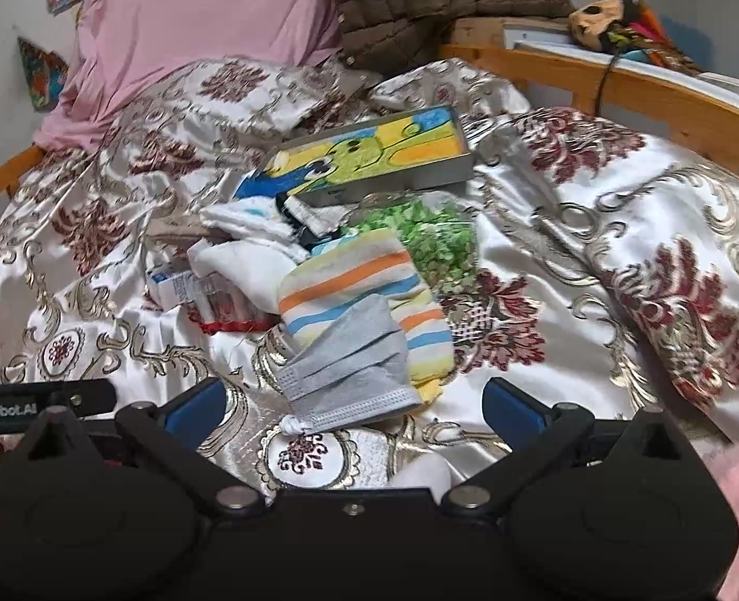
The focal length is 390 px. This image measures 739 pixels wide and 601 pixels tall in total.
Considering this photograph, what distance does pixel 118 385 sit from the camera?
0.312 m

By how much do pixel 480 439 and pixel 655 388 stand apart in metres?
0.149

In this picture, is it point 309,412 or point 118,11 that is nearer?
point 309,412

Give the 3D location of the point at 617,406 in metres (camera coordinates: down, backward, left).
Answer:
(0.077, -0.240, -0.181)

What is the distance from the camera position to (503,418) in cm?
11.4

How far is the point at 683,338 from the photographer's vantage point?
0.230m

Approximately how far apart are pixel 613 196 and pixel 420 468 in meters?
0.356

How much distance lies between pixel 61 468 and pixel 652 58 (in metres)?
0.821

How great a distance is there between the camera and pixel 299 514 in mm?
54

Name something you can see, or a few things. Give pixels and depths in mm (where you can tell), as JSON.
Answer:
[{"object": "striped sock", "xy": [359, 287]}, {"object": "grey mask", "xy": [354, 374], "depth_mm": 283}, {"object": "tray", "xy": [396, 181]}]

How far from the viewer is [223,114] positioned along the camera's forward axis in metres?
0.818

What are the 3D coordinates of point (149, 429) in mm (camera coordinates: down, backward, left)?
(29, -75, 49)

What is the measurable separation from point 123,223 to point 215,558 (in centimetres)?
77.1

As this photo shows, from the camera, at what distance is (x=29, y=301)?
0.383 m

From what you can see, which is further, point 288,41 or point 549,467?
point 288,41

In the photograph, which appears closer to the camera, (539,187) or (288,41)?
(539,187)

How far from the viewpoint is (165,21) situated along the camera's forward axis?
2.941ft

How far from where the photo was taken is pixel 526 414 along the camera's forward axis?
0.333 ft
